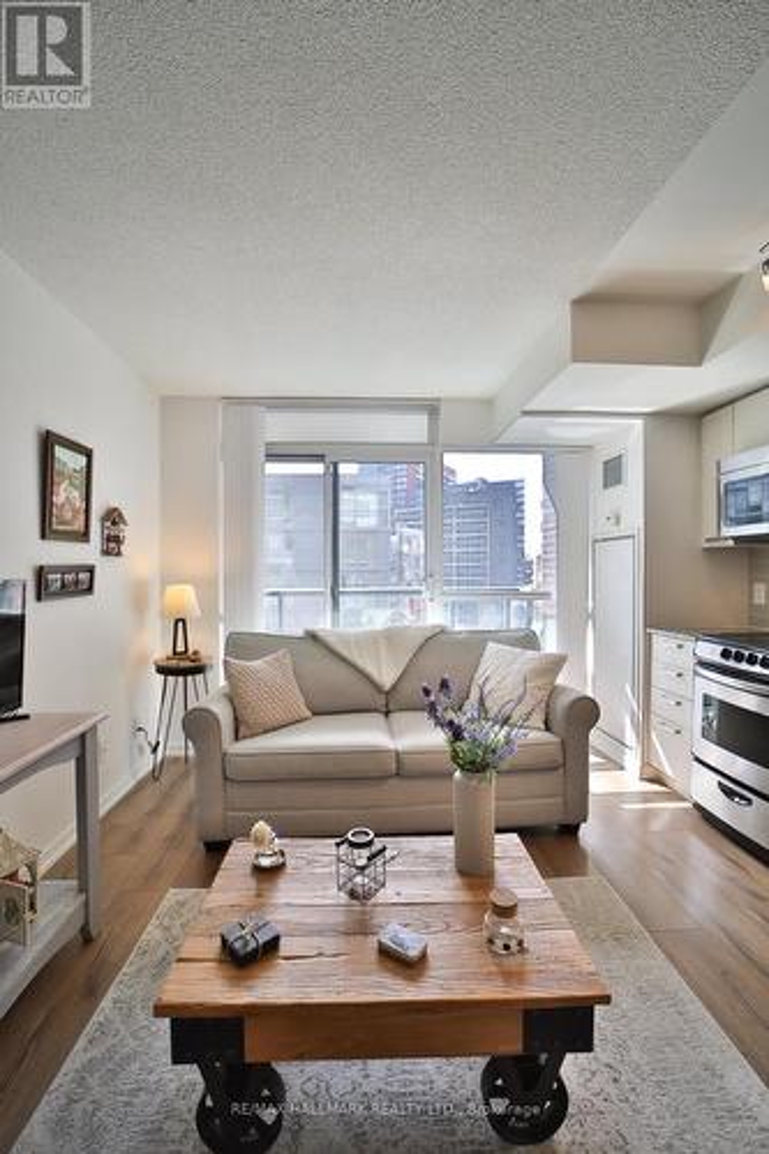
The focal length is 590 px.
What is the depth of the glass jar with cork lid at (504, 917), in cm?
142.7
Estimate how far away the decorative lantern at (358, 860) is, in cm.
166.8
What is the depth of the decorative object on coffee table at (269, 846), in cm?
183.1
